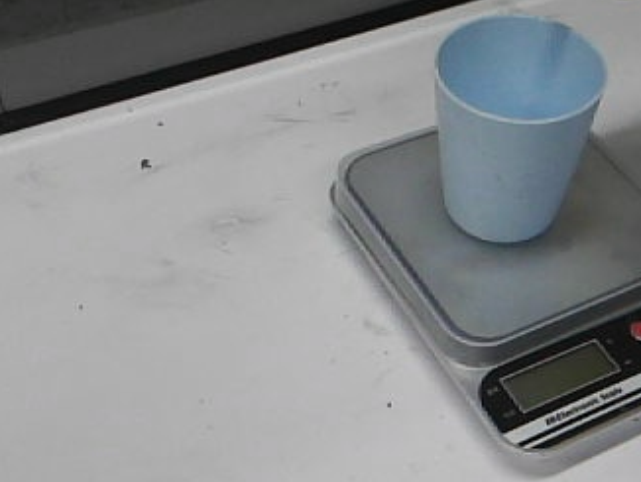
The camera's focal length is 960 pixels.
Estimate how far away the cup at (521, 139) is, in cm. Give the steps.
Real size ≈ 10.0 cm
Opposite edges: (521, 16), (521, 241)
Apparent size = 241 − 16 = 225 px
Distance = focal length × real size ÷ apparent size = 960 × 10.0 ÷ 225 = 42.7 cm
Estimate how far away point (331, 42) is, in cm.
63.2
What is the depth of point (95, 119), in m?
0.570
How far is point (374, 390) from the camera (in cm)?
45.7
